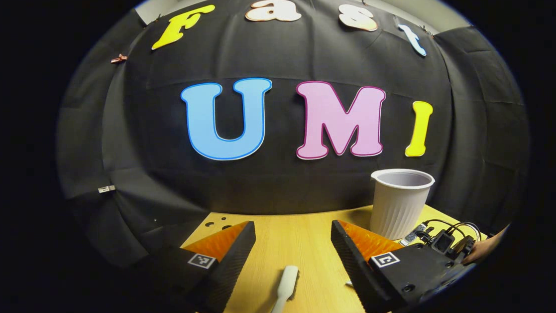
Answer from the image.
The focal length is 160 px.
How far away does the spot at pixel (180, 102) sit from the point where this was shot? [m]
0.355
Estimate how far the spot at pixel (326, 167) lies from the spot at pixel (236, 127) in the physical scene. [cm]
25.3
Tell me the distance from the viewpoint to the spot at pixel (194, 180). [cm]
41.8
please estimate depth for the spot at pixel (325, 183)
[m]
0.415
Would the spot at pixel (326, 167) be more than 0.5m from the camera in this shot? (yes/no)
No
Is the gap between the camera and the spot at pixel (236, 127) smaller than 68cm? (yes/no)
Yes
